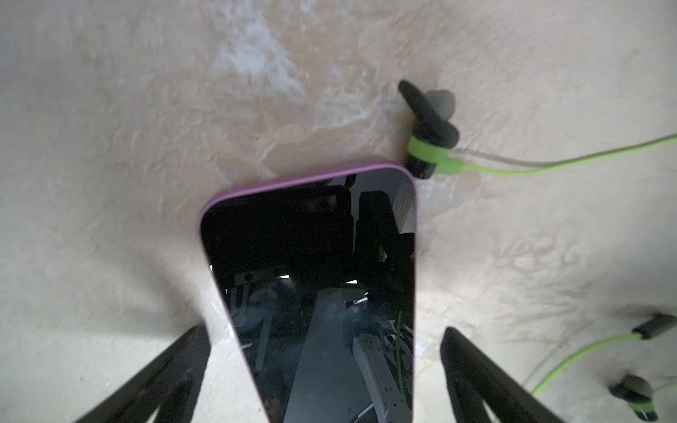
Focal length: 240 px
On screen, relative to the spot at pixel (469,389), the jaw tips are higher.
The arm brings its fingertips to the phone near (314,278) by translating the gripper 0 cm left, 3 cm up and 0 cm back.
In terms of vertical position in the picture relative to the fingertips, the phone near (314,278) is further up.
